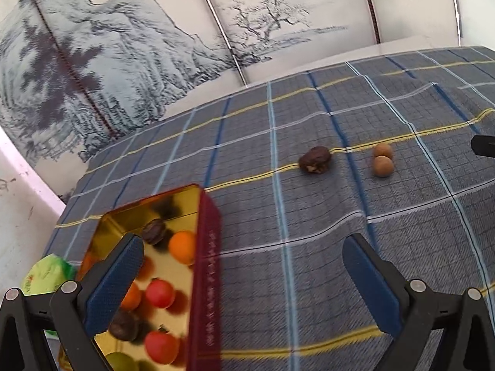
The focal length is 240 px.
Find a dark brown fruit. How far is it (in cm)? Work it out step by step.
Pixel: (316, 161)
Edge pixels: (299, 157), (330, 161)
Size in pixels = √((330 - 299)² + (161 - 157)²) = 31 px
True size ≈ 3.7 cm
Depth = focal length × true size / size in pixels = 240 × 3.7 / 31 = 28.6 cm
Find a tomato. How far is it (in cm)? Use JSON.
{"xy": [161, 346], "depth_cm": 15.4}
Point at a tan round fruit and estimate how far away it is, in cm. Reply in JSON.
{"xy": [383, 164], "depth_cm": 22.7}
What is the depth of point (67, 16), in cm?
48.3
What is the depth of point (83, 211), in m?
0.448
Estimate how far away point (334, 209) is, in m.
0.225
